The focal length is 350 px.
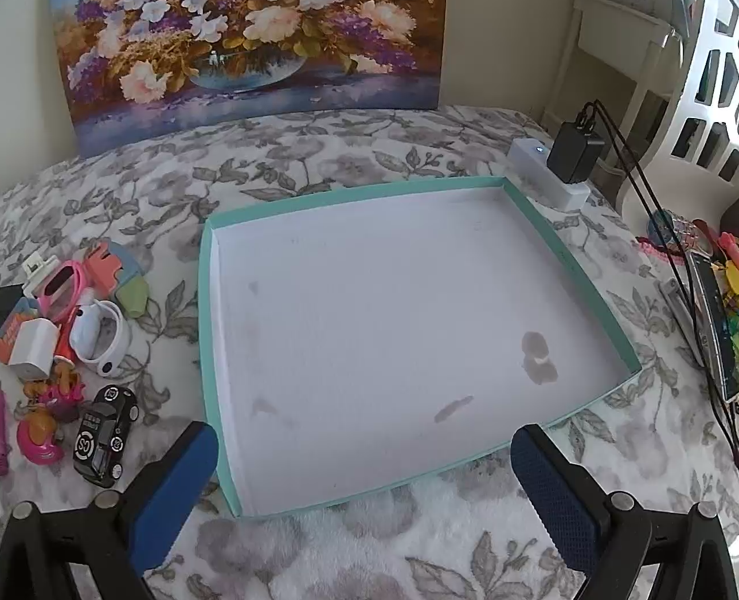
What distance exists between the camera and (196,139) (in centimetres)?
41.6

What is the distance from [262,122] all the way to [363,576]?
52.5 cm

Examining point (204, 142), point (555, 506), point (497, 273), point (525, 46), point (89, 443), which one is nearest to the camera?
point (555, 506)

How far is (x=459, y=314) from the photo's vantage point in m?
0.26

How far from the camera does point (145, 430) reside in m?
0.19

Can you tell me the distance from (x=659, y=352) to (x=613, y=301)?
70mm

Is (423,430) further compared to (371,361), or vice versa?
(371,361)

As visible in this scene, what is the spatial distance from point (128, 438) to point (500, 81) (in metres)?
0.73

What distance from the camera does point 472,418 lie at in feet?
0.69

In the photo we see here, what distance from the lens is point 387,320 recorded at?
25.3 cm

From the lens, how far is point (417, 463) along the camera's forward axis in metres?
0.19

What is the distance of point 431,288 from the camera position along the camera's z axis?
0.27m

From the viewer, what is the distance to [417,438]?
8.01 inches

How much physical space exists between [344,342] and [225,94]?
42.2cm

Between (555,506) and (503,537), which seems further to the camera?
(503,537)

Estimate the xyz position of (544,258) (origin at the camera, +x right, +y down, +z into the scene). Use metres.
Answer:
(0.164, -0.041, 0.302)

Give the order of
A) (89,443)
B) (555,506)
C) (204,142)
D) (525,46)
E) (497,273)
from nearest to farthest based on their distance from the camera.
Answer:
(555,506) < (89,443) < (497,273) < (204,142) < (525,46)

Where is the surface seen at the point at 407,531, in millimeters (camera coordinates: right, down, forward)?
(23, 132, 169)

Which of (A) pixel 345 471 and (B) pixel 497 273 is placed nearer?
(A) pixel 345 471

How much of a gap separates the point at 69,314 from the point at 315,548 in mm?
281

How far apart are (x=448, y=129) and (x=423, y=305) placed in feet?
1.04

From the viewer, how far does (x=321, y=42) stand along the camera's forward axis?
0.39m

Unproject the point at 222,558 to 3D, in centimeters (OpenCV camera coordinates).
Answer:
(-8.5, 14.8, 15.0)
